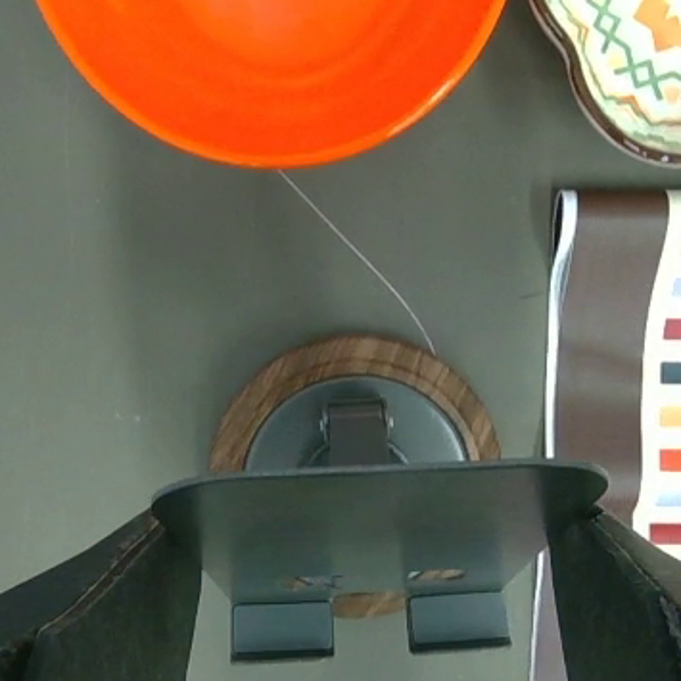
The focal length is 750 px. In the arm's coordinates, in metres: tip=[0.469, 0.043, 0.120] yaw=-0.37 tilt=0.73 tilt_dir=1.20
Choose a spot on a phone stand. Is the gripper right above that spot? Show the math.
Phone stand: at (363, 501)
Spot straight below the gripper: (377, 511)
Gap right in the picture: about -0.002 m
Gap up in the picture: about 0.012 m
Picture right, in the arm's axes = (cos(yaw), sin(yaw)) = (cos(-0.37), sin(-0.37)) = (0.932, -0.362)
Picture up, in the arm's axes = (-sin(yaw), cos(yaw)) = (0.362, 0.932)
Move = gap right * picture right + gap up * picture up = -0.002 * (0.932, -0.362) + 0.012 * (0.362, 0.932) = (0.002, 0.012) m
Goal = tip + move = (0.469, 0.043) + (0.002, 0.012) = (0.471, 0.055) m
Length of the move = sqrt(0.002^2 + 0.012^2) = 0.012 m
Lined up (within 0.02 m)? 0.012 < 0.02, so yes
